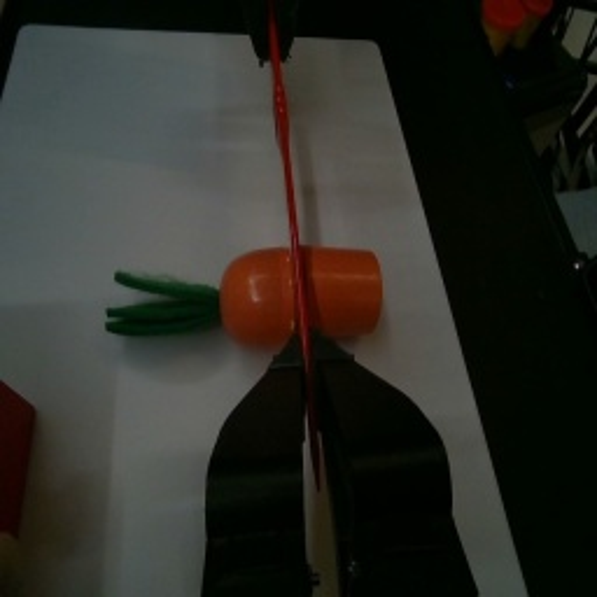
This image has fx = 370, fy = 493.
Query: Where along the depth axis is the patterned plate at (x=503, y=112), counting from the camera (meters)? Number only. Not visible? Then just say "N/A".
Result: N/A
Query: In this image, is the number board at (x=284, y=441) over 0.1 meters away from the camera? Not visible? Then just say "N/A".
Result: N/A
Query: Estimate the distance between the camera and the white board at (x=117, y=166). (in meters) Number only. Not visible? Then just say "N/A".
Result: 0.195
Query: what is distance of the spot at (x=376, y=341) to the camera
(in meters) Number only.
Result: 0.177
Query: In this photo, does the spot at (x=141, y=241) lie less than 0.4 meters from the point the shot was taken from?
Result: Yes.
